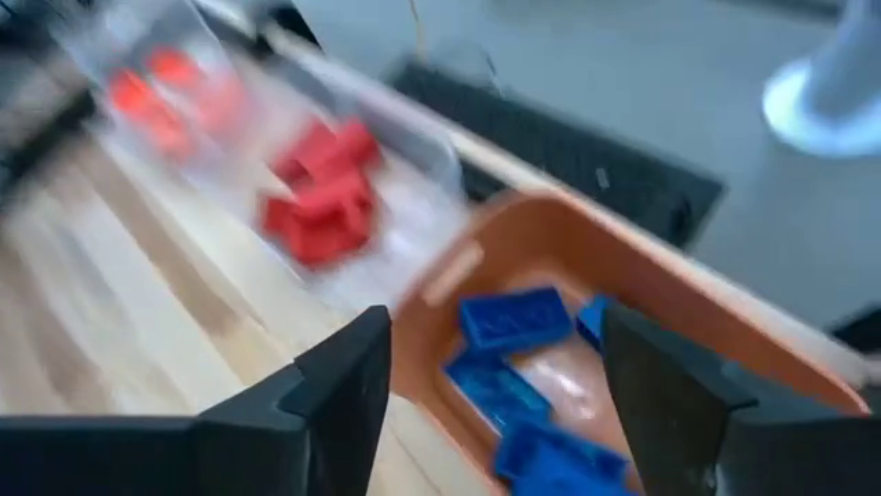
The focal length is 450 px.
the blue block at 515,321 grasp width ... 0.034 m
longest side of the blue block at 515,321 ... 0.065 m
